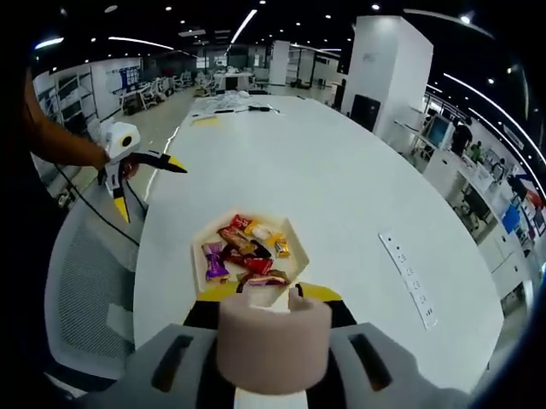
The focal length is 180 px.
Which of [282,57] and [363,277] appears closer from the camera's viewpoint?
[363,277]

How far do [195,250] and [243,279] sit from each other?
0.389 feet

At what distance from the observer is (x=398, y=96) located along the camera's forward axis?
5.998 ft

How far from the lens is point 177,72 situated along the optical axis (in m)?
4.659

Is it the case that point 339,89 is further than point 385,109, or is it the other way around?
point 339,89

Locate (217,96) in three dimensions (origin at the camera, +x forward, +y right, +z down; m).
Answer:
(1.194, -0.428, -0.876)

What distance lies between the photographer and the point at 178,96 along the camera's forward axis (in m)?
5.116

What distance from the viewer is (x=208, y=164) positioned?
1.845 ft

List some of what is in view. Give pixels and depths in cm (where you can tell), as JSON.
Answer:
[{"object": "power socket strip", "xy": [409, 277], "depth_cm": 31.7}, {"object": "mesh office chair", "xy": [85, 281]}, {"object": "hexagonal wooden container", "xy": [200, 256], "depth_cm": 32.6}]

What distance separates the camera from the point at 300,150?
2.232 feet

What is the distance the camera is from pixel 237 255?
1.050ft

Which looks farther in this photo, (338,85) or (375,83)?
(338,85)

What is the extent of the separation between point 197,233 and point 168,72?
757.4 centimetres

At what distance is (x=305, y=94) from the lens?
4713 millimetres

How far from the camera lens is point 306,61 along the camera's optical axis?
4893 mm

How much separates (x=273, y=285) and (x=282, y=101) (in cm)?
145.5

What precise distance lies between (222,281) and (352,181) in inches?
20.06

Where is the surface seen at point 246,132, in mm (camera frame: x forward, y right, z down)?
(768, -113, -339)
